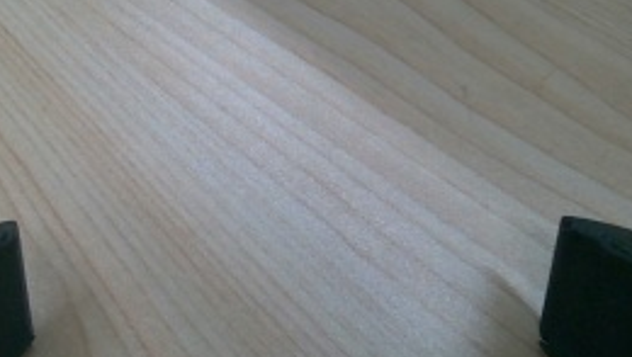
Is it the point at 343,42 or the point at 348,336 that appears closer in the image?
the point at 348,336

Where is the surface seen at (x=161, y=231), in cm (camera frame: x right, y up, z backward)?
(-3.1, -1.1, -10.2)

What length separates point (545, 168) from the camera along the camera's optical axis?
12.1cm

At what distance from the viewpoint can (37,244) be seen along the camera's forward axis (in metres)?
0.097

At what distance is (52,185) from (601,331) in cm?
9.9

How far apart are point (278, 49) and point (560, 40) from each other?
0.069 m

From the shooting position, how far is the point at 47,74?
11.6 cm

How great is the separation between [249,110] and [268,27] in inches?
0.99

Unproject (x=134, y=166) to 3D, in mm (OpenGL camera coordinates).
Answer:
(-38, 3, -108)

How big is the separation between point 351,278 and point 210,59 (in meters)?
0.061

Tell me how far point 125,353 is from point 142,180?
0.035m

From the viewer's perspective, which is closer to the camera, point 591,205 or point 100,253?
point 100,253

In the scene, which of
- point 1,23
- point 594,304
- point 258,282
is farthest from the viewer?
point 1,23

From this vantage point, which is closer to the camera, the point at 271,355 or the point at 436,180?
the point at 271,355

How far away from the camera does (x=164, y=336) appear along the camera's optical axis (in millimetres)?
93

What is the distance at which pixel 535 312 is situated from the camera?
0.105 metres

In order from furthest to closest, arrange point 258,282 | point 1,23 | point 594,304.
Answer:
point 1,23
point 258,282
point 594,304

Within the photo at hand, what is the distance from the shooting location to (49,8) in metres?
0.125

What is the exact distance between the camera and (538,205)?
0.116 m

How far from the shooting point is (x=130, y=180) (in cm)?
10.6

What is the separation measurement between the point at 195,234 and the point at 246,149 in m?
0.022

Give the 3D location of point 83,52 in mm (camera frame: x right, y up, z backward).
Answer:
(-55, 30, -120)

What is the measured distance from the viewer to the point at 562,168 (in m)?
0.122
